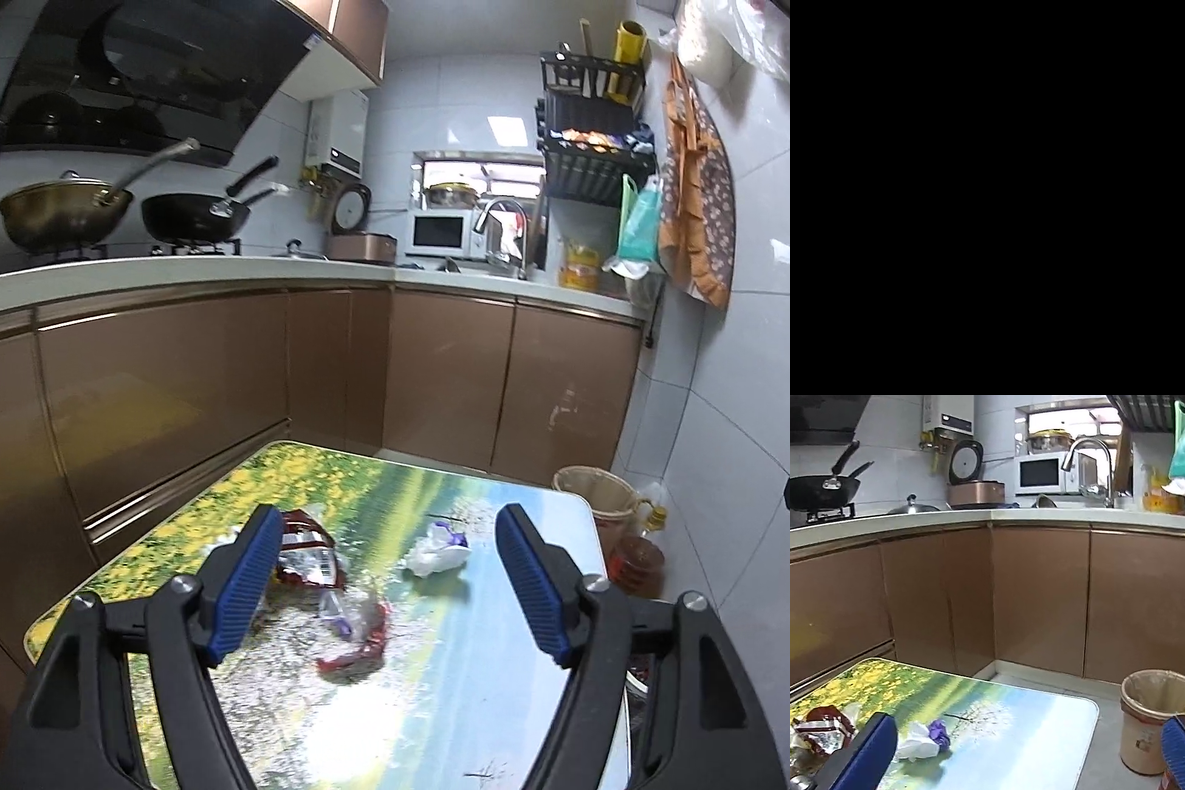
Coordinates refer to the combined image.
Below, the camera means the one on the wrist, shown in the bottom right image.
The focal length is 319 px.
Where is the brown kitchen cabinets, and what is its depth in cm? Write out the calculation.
Position in the image: (1038, 598)
Edge pixels: (1037, 667), (1041, 527)
Size in pixels = √((1041 - 1037)² + (667 - 527)²) = 140 px
Real size ≈ 62.0 cm
Depth = focal length × real size / size in pixels = 319 × 62.0 / 140 = 141.3 cm
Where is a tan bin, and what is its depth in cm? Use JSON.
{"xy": [1151, 733], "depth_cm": 83.8}
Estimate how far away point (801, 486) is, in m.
0.742
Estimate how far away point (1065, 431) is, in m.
1.600
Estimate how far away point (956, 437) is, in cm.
158.9
